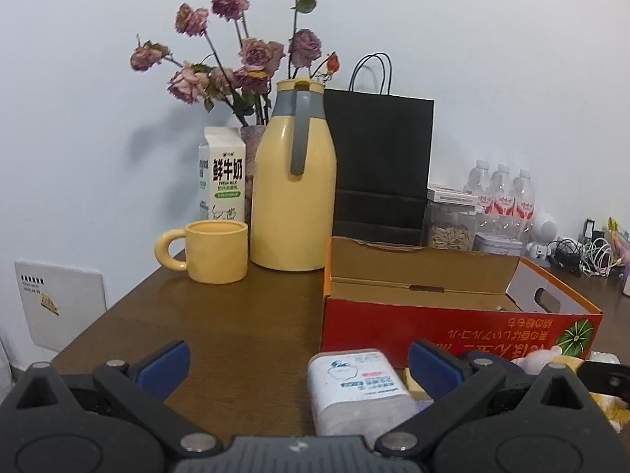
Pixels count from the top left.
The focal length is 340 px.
[request] Which image direction, left or right, takes a centred tool toward the yellow mug?
[reply] Left
[request] Would the centre of the photo get closer to the yellow mug if the yellow mug were nudged slightly rightward?
[reply] Yes
